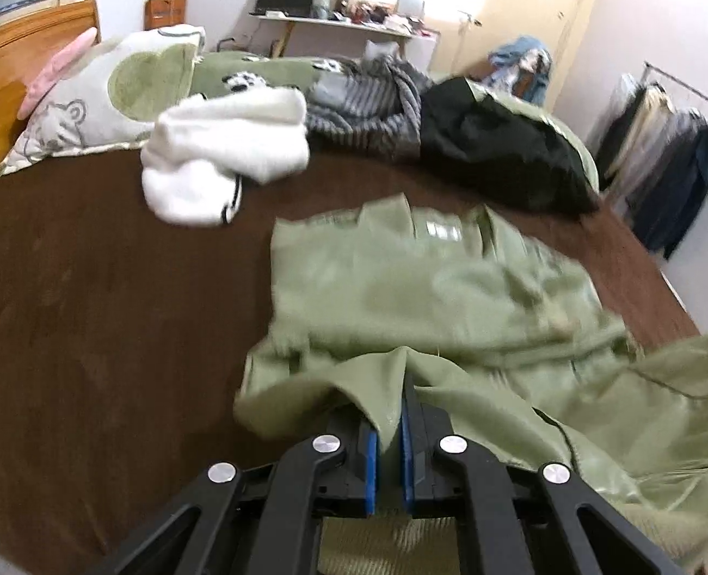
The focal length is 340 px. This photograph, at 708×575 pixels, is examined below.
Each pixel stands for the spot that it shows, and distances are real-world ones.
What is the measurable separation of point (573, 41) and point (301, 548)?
3.10 metres

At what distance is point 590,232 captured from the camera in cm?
69.8

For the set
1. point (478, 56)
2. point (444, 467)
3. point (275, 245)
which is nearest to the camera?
point (444, 467)

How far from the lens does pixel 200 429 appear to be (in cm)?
26.1

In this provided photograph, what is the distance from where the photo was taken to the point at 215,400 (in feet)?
0.94

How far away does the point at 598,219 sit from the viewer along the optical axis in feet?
2.50

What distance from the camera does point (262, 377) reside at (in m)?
0.28

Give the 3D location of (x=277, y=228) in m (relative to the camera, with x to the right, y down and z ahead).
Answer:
(-0.105, -0.081, 0.447)

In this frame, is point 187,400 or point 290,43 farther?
point 290,43

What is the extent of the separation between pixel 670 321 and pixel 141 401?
941 mm

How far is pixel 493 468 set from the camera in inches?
2.49

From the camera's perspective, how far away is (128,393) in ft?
0.87

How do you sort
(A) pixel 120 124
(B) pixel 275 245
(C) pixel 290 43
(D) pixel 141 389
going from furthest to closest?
(C) pixel 290 43 → (A) pixel 120 124 → (B) pixel 275 245 → (D) pixel 141 389

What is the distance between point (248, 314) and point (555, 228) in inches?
26.36

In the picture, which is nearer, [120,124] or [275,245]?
[275,245]

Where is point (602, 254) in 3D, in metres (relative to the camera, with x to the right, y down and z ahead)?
(0.585, -0.085, 0.632)

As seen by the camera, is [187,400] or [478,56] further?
[478,56]

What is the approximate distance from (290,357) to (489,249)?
1.137ft

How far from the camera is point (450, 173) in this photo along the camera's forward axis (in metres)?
0.67

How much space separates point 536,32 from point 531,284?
2544 millimetres

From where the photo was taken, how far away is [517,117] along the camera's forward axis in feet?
2.32

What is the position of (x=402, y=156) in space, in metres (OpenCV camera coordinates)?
(0.104, -0.292, 0.699)

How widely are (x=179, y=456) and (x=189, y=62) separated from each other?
867mm
